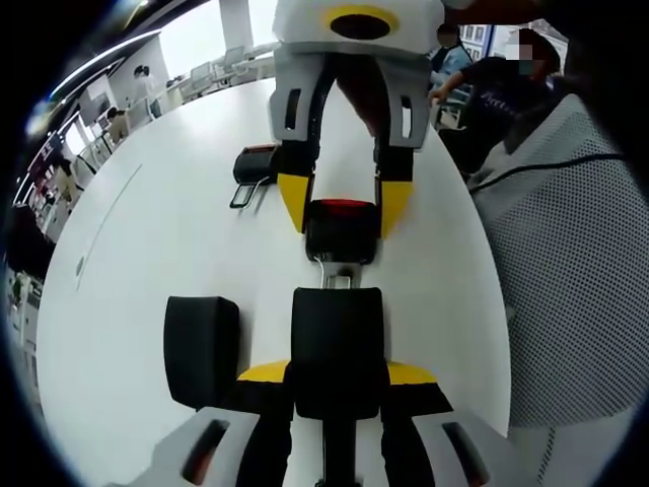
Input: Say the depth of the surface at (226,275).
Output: Approx. 155 mm
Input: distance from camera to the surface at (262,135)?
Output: Approx. 253 mm
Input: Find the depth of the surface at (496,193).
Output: Approx. 175 mm
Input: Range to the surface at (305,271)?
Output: Approx. 157 mm
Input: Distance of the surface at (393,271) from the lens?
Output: Approx. 156 mm
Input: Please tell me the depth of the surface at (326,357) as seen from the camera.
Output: Approx. 98 mm
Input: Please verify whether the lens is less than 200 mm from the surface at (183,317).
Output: Yep
